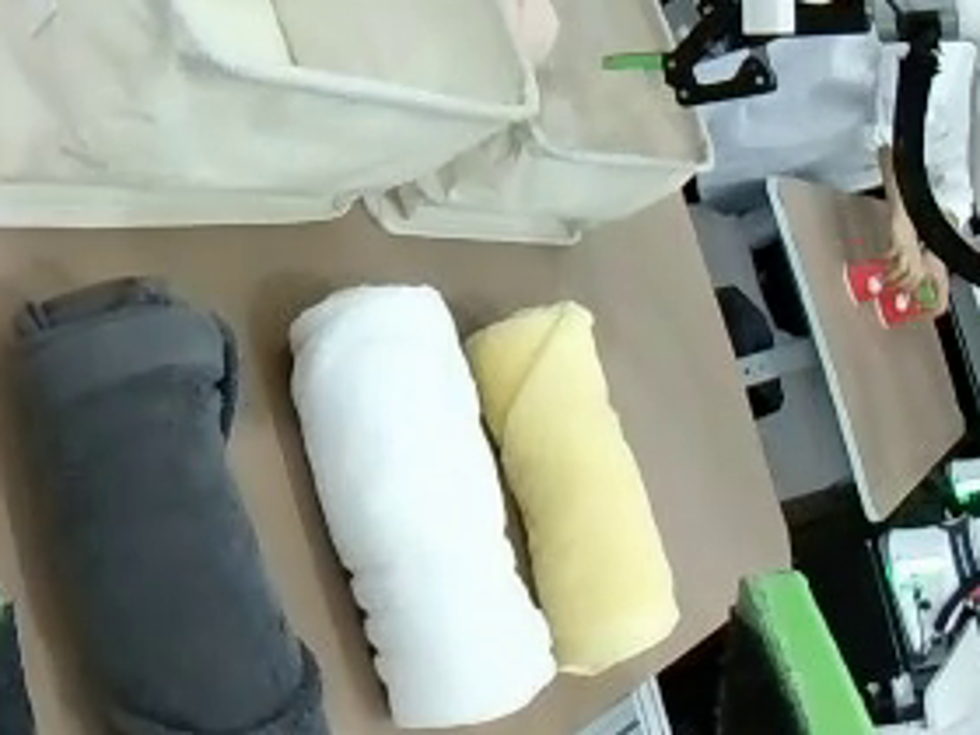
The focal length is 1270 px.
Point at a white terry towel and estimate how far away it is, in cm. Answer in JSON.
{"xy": [386, 393], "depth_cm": 57.3}
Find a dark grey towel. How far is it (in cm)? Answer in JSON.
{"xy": [208, 684], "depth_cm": 41.9}
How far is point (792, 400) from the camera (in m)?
2.212
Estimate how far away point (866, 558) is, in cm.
192.2
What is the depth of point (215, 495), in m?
0.443
